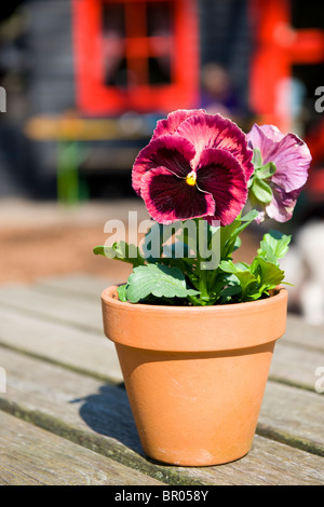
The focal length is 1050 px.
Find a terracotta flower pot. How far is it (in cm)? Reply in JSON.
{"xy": [194, 373], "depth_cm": 59.3}
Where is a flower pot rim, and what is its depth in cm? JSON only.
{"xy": [216, 307], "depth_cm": 58.2}
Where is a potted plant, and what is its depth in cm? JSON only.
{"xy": [201, 285], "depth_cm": 61.4}
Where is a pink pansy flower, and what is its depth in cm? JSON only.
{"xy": [193, 168], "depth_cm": 57.6}
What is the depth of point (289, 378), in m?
0.74
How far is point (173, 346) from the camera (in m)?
0.58
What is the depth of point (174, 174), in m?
0.58
